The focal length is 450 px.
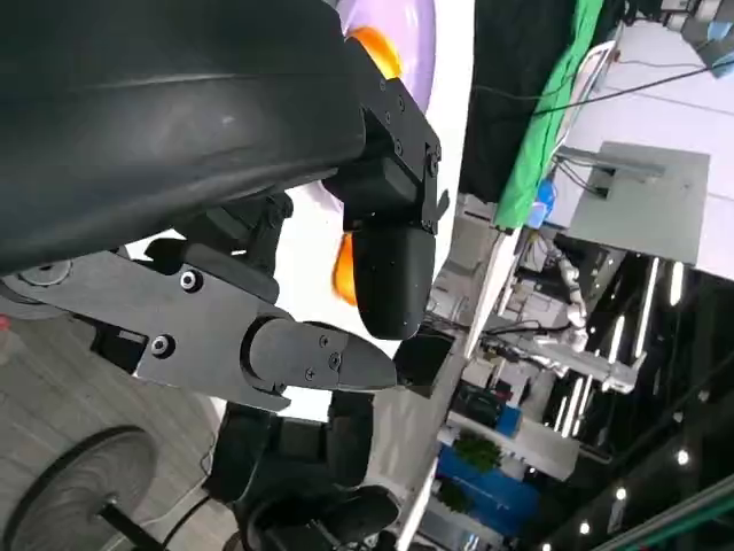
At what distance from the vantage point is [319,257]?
40.7 centimetres

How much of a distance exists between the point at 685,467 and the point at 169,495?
11.398 ft

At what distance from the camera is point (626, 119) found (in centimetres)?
205.8

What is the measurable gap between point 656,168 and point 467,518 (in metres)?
4.219

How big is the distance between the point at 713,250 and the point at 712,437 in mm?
1615

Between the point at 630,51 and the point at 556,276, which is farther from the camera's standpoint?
the point at 556,276

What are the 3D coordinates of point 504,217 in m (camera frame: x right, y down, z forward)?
(0.313, -0.143, 1.084)

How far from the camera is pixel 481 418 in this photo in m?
4.814

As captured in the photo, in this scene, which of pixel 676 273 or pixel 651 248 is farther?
pixel 676 273

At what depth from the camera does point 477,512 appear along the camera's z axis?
14.965 feet

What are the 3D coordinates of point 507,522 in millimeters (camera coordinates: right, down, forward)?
(1338, 2458, 4465)

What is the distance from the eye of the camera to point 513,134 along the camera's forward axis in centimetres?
94.1

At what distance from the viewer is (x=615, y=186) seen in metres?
1.500

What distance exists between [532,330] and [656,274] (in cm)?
223.7

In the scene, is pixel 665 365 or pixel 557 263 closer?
pixel 557 263

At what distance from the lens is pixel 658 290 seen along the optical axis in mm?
4150

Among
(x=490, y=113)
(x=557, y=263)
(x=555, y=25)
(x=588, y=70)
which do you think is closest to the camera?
(x=555, y=25)

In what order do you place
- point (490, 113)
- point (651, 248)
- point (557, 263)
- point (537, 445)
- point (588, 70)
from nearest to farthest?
point (490, 113) < point (588, 70) < point (651, 248) < point (557, 263) < point (537, 445)

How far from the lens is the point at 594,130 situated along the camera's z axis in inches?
84.76

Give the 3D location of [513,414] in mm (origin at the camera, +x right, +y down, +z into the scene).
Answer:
(1480, 1462, 4765)

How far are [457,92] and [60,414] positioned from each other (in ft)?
3.486

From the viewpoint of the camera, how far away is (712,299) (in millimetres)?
3631

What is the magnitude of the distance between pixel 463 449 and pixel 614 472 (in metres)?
1.421
